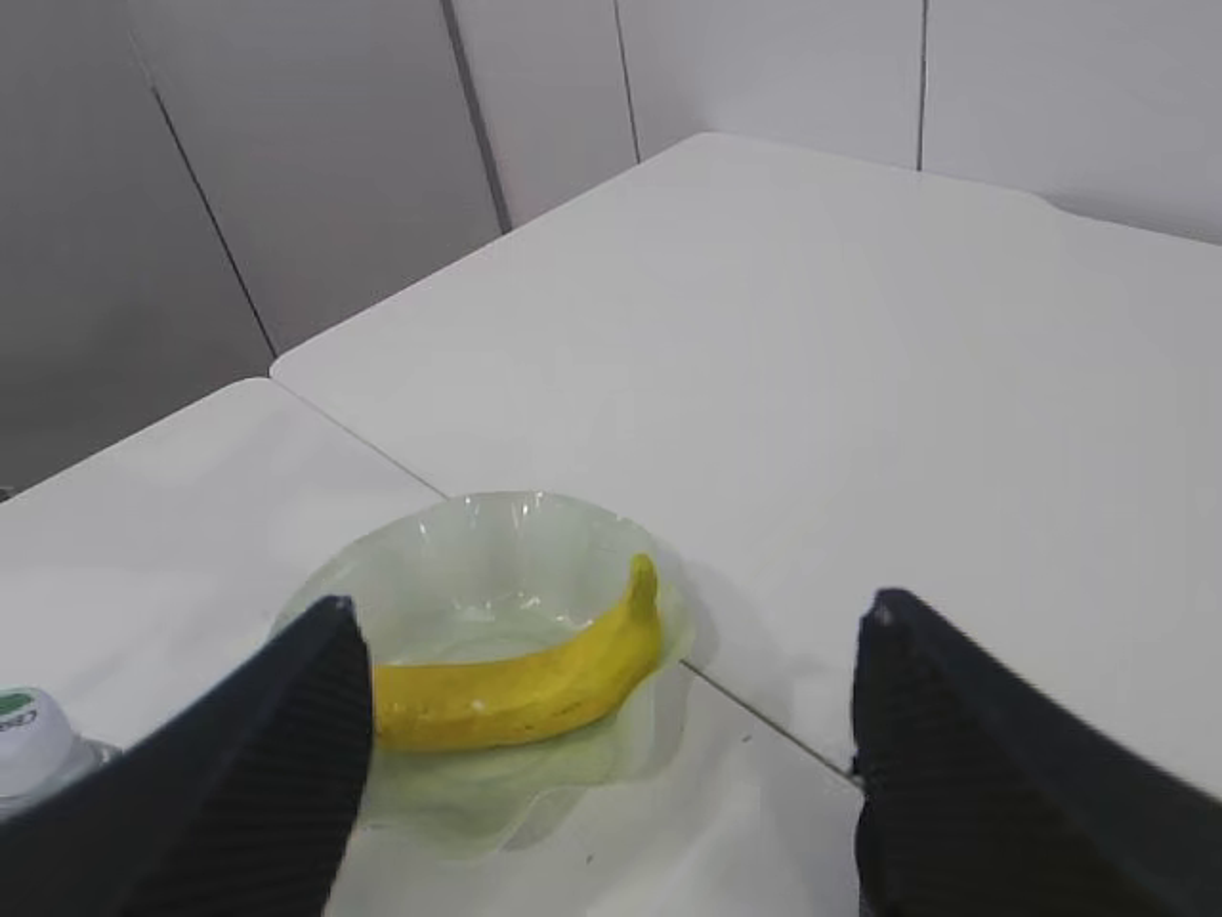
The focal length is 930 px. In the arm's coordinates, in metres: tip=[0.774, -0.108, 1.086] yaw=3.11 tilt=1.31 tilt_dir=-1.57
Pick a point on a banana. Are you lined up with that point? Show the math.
Banana: pixel (527, 698)
Going straight down, the gripper lands: below the picture
Gap right in the picture ≈ -0.067 m
Gap up in the picture ≈ 0.191 m
Picture right, in the arm's axes = (cos(yaw), sin(yaw)) = (cos(3.11), sin(3.11)) = (-1.000, 0.032)
Picture up, in the arm's axes = (-sin(yaw), cos(yaw)) = (-0.032, -1.000)
Move = gap right * picture right + gap up * picture up = -0.067 * (-1.000, 0.032) + 0.191 * (-0.032, -1.000) = (0.061, -0.193) m
New position = tip + move = (0.774, -0.108) + (0.061, -0.193) = (0.835, -0.301) m
Distance to move = sqrt(0.061^2 + (-0.193)^2) = 0.202 m
Lined up (within 0.02 m)? 0.202 >= 0.02, so no
